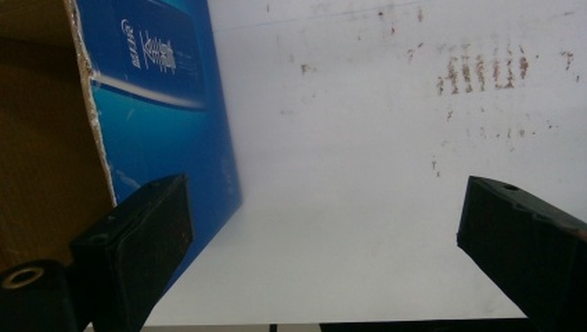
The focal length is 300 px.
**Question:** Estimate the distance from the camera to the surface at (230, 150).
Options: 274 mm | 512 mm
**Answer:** 274 mm

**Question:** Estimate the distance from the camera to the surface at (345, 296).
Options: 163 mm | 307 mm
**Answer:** 307 mm

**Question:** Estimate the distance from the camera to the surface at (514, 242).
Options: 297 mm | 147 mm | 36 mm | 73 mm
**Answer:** 73 mm

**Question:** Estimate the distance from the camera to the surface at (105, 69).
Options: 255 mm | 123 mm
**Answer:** 123 mm

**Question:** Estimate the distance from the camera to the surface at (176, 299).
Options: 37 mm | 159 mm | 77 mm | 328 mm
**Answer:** 328 mm

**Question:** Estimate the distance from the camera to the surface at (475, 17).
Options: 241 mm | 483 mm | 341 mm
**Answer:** 241 mm

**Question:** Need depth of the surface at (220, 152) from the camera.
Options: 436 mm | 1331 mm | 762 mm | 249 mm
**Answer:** 249 mm

